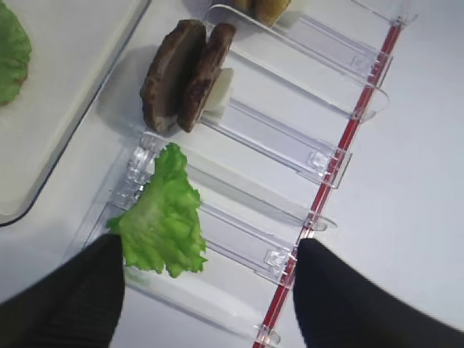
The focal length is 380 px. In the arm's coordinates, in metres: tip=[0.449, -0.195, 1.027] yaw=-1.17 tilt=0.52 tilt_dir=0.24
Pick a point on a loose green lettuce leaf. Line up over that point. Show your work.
Loose green lettuce leaf: at (162, 220)
Going straight down, the gripper lands at: (192, 241)
Error right in the image ≈ -0.021 m
Error up in the image ≈ 0.013 m
Image right, in the arm's axes = (cos(yaw), sin(yaw)) = (cos(-1.17), sin(-1.17)) = (0.390, -0.921)
Image up, in the arm's axes = (-sin(yaw), cos(yaw)) = (0.921, 0.390)
Move = error right * image right + error up * image up = -0.021 * (0.390, -0.921) + 0.013 * (0.921, 0.390) = (0.004, 0.024) m
Goal = tip + move = (0.449, -0.195) + (0.004, 0.024) = (0.453, -0.171) m
Length of the move = sqrt(0.004^2 + 0.024^2) = 0.024 m
Lined up to begin with (within 0.02 m)? 0.024 >= 0.02, so no
